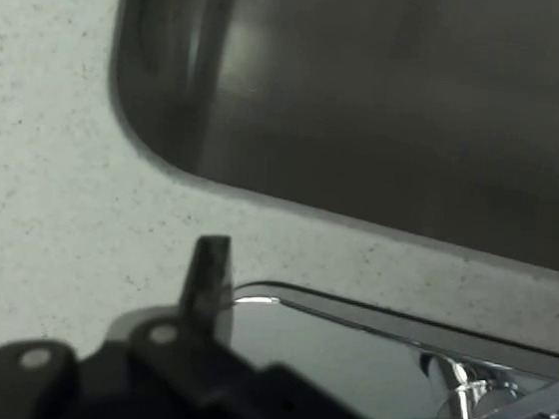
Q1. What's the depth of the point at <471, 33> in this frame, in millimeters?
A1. 409 mm

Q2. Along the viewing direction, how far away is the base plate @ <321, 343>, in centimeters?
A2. 32.4 cm

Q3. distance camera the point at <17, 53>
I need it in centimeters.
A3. 27.5 cm

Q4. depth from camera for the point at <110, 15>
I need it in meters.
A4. 0.264 m

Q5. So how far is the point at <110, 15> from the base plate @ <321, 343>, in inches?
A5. 6.5 in

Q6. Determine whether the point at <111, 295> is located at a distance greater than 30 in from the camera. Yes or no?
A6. no

